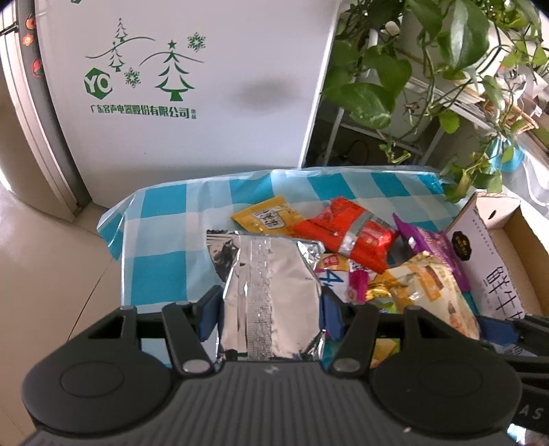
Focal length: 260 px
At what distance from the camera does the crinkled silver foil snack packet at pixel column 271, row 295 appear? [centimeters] 12.7cm
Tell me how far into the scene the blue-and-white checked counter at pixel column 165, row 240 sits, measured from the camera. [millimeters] 253mm
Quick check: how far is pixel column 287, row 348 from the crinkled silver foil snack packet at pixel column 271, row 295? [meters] 0.028m
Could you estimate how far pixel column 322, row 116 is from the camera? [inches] 21.9in
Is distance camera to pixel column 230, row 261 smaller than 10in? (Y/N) Y
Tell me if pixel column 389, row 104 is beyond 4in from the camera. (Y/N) Y
